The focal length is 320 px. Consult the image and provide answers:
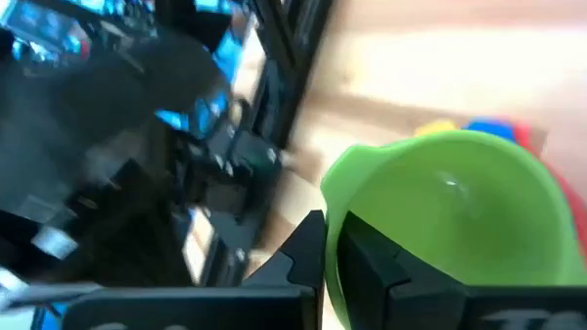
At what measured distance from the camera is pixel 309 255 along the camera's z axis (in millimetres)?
71

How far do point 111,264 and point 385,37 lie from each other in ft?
0.782

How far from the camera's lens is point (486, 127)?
0.177 metres

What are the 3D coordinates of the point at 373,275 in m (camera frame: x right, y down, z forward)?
(0.017, 0.023, 0.065)

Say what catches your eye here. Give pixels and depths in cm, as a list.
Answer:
- green cup (464, 219): 11.9 cm

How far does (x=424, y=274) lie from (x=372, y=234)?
22mm

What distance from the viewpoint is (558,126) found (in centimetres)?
15.1

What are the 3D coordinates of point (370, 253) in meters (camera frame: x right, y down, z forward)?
(0.018, 0.020, 0.072)

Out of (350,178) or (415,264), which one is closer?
(415,264)

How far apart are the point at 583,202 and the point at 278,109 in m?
0.242

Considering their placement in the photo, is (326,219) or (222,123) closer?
(326,219)

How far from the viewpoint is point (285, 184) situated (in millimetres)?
327

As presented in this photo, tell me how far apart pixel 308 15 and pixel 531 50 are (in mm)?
207

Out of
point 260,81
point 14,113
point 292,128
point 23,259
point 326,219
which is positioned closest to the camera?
point 14,113

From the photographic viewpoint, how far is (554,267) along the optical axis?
103 mm

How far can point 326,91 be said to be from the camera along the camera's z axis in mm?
300

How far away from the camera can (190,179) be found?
296mm

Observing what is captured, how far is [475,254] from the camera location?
118 mm
